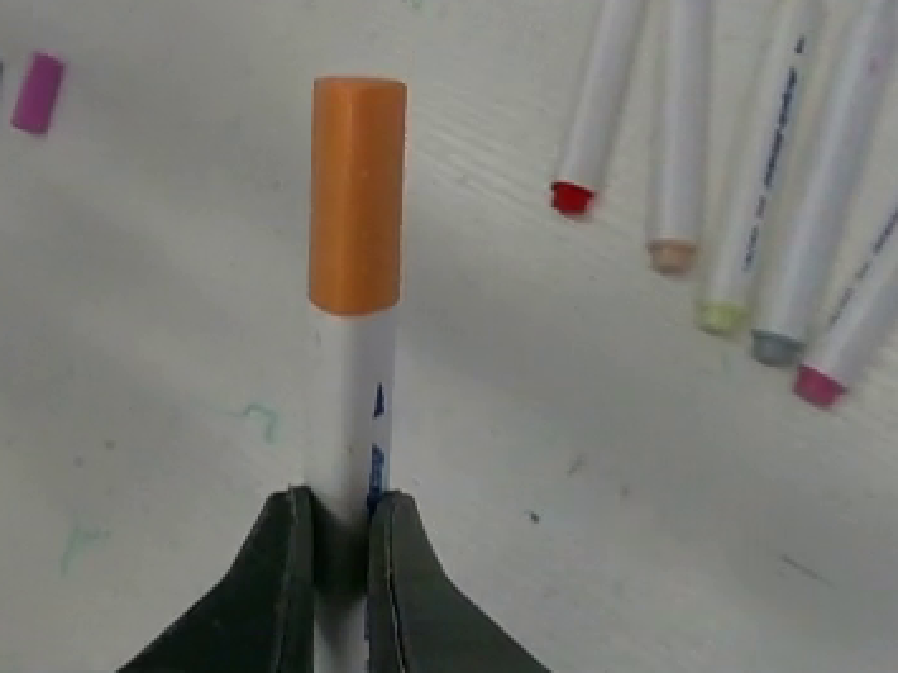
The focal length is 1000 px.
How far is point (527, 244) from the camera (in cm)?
29.8
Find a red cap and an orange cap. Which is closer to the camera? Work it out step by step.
Red cap: pixel (813, 388), depth ~ 25.5 cm
Orange cap: pixel (357, 155), depth ~ 12.4 cm
Comparison: 12.4 < 25.5
Closer to the camera: orange cap
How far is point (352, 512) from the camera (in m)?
0.137
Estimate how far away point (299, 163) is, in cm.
33.8
